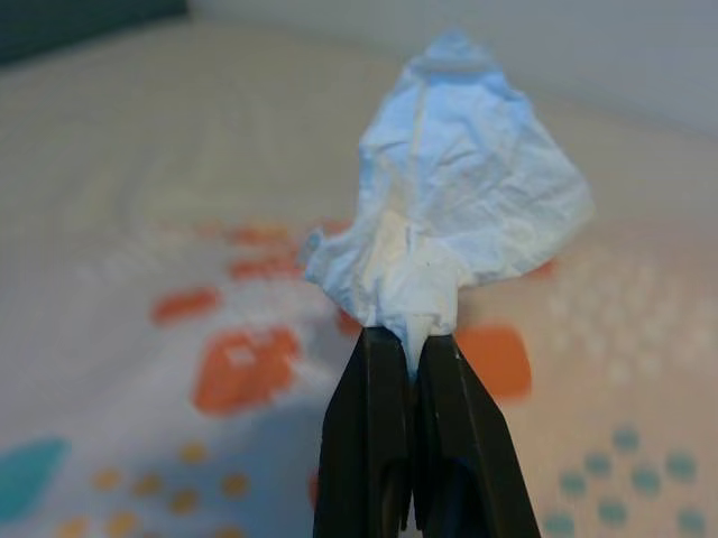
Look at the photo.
Where along the depth axis is the crumpled tissue located at x=454, y=213, counting from the camera? Use cm.
=> Somewhere near 12.5 cm.
Where along the depth axis is the point at x=24, y=502, counting from the camera? Use cm.
=> Somewhere near 12.0 cm.
Where along the depth axis is the point at x=77, y=330, counting from the camera? Use cm.
=> Somewhere near 16.7 cm.
Where along the depth axis is the point at x=398, y=522, counting from the camera? Use cm.
=> Somewhere near 6.9 cm.
Where along the depth axis is the point at x=74, y=296, counting from the camera? Use cm.
=> Somewhere near 18.6 cm.
Where along the depth axis is the point at x=254, y=373, counting from the camera? Use cm.
=> Somewhere near 13.8 cm.
How far away from the viewer does the point at x=288, y=392 sit? Use cm.
=> About 13.0 cm from the camera.
